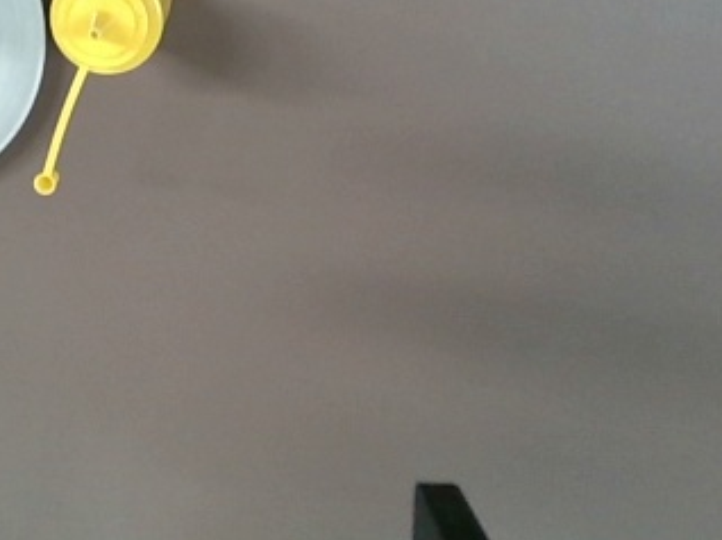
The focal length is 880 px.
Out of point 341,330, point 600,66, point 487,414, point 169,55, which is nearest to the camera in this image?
point 169,55

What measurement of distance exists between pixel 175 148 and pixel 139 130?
0.024 metres

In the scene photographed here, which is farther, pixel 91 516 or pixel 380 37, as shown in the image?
pixel 91 516

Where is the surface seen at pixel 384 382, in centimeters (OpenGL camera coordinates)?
(1.3, -7.2, -59.4)

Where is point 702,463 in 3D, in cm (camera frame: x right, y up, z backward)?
(22.5, -12.8, -64.5)

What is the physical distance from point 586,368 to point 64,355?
0.340 metres

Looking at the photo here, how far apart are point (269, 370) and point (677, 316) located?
262 millimetres

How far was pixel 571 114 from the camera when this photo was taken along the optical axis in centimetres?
53.7

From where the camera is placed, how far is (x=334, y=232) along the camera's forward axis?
0.548m

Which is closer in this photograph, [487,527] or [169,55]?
[169,55]

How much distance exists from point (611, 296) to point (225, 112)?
10.62 inches

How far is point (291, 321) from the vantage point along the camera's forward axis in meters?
0.570

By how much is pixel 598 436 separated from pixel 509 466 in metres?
0.061

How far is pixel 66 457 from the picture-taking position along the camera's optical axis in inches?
23.31

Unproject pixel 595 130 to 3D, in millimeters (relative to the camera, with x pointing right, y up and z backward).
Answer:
(137, 84, -543)

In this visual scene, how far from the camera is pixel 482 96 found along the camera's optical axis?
52.5cm

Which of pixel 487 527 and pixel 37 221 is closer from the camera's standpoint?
pixel 37 221

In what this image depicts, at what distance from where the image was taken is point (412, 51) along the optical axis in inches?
20.05

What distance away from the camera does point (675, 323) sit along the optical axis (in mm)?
600

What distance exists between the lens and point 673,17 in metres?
0.521

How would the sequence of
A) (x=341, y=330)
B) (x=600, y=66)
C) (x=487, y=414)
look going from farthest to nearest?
1. (x=487, y=414)
2. (x=341, y=330)
3. (x=600, y=66)

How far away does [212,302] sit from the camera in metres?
0.558

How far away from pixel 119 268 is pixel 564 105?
28.7 centimetres
